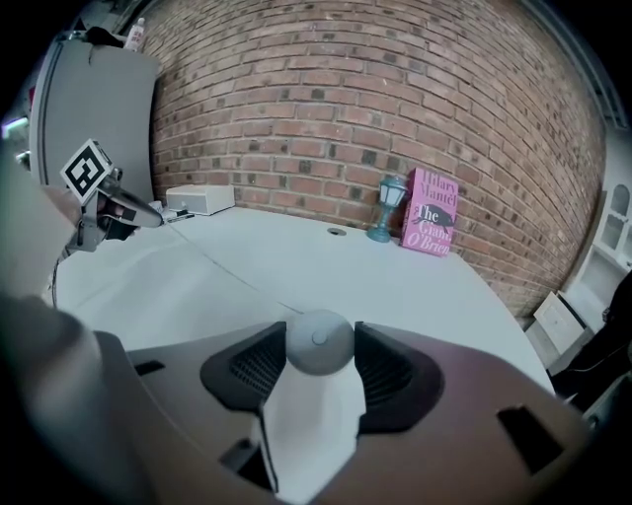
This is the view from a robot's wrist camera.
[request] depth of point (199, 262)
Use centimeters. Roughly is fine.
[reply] 23 centimeters, roughly.
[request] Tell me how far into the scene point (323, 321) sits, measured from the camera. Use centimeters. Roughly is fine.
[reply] Around 11 centimeters.
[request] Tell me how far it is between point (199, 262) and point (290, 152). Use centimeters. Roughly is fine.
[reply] I'd say 41 centimeters.
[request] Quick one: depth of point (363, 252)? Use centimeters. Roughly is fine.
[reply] About 35 centimeters from the camera.
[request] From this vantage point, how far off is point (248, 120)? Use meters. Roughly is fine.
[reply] Close to 0.38 meters.
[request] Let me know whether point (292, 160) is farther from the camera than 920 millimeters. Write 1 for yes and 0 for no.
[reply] 0
